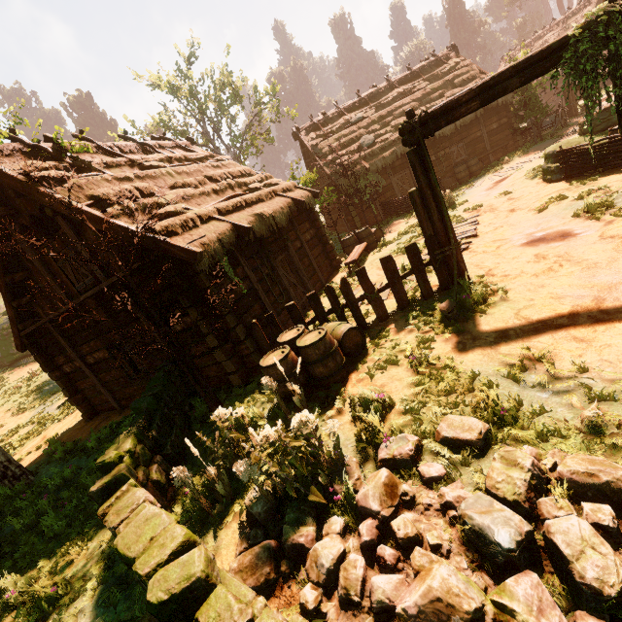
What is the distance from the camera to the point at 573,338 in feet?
14.1

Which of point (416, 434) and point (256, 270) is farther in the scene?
point (256, 270)

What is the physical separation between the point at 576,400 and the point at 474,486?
5.05 feet

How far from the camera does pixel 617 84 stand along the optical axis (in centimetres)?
529

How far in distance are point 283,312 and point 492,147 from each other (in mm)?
19595

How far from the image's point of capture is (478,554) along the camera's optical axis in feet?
8.46

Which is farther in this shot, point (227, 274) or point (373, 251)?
point (373, 251)

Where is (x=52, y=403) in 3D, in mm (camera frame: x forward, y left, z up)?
(17047, 14144, -5087)

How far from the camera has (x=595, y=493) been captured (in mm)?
2500

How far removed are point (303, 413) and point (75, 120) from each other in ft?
311

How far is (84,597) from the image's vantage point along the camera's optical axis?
419 centimetres

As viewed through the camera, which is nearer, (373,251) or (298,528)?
(298,528)

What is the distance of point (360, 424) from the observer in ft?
15.3

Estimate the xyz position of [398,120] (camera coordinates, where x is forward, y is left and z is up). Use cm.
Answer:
(1983, -561, 1211)

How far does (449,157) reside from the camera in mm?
19953

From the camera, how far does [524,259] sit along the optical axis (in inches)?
274

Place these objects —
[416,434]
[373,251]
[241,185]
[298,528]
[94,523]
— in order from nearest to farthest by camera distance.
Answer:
[298,528] → [416,434] → [94,523] → [241,185] → [373,251]

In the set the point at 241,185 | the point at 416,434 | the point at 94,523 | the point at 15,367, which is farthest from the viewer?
the point at 15,367

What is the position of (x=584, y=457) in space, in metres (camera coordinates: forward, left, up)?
(2.72, -2.40, -1.28)

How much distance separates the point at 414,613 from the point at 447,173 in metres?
22.7

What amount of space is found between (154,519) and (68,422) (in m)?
12.5

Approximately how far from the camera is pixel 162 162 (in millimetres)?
10305

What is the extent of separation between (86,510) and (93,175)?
308 inches
